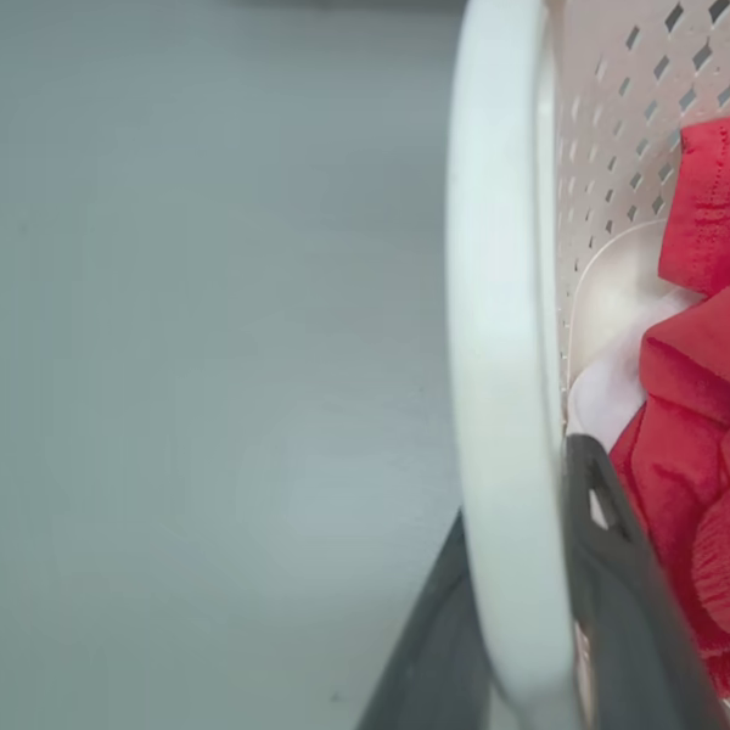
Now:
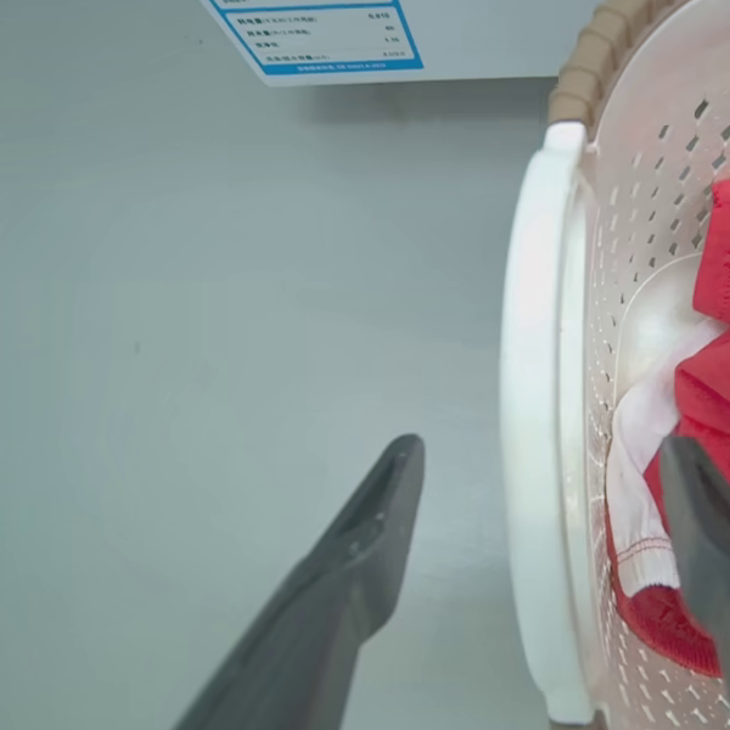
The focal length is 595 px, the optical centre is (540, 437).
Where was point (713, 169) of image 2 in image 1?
[681, 110]
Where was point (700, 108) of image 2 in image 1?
[673, 16]
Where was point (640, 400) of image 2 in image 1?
[598, 380]
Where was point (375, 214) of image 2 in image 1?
[293, 176]
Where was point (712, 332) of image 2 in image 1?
[679, 304]
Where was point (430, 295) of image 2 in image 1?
[357, 267]
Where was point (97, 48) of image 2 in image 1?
out of view
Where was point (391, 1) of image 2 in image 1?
out of view
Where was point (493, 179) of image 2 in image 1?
[430, 141]
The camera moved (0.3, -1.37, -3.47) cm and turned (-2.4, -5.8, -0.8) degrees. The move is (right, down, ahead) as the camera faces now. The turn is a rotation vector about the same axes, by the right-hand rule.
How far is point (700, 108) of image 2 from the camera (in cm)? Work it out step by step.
In image 1: (673, 16)
Lens distortion: too large to triangulate
Estimated depth: about 16.8 cm
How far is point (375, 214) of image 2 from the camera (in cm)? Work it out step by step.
In image 1: (293, 176)
Lens distortion: small
With the camera's turn undone = (293, 176) rotated by (2.4, 5.8, 0.8) degrees = (361, 153)
Shift in y = 153 - 214 = -61 px
Pixels from centre = 153 - 437 = -284 px
Depth = (focal length * move down - pixels from centre * move ahead) / shift = (595 * (-1.37) - (-284) * (-3.47)) / (-61) = (-815.15 - 985.48) / (-61) = -1800.63 / (-61) = 29.5 cm
